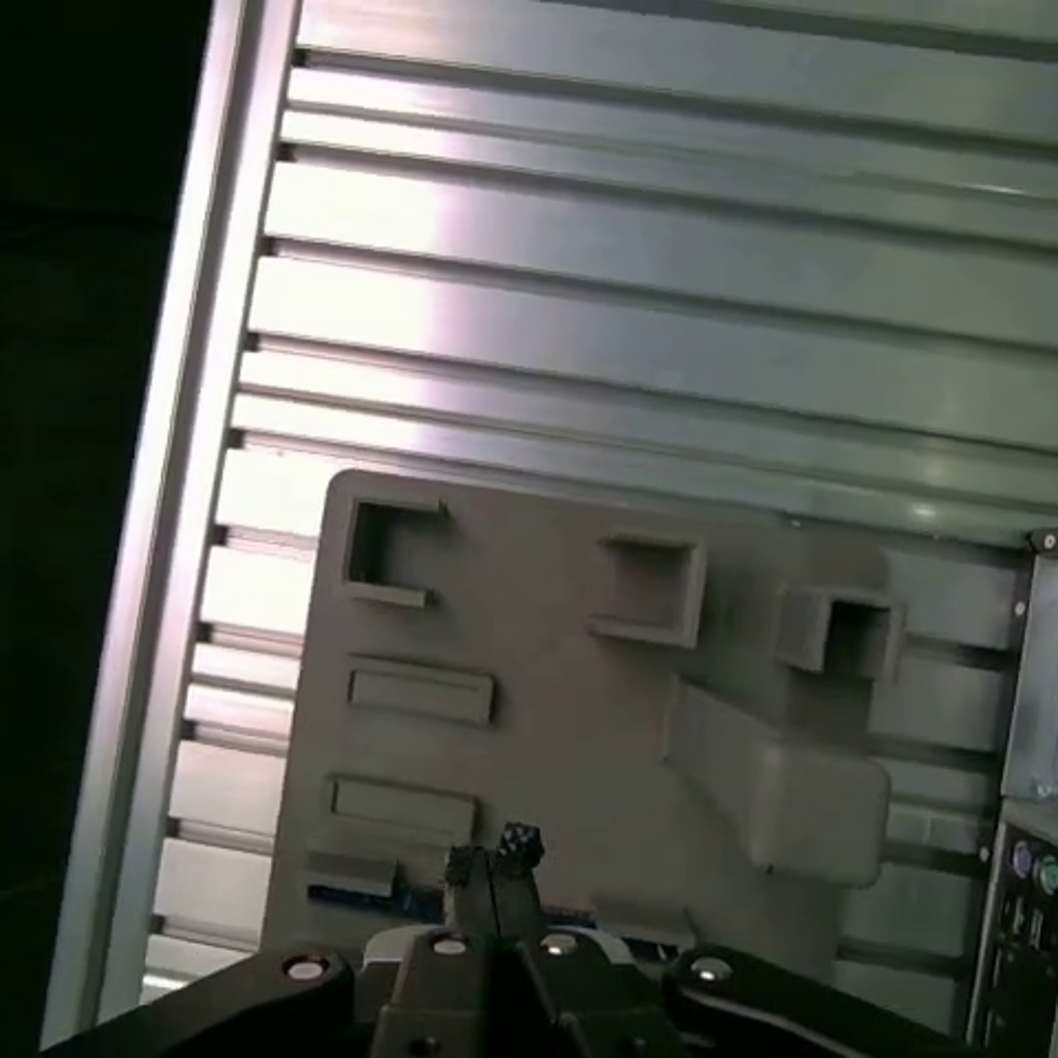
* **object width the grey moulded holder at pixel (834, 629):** 4.2 cm
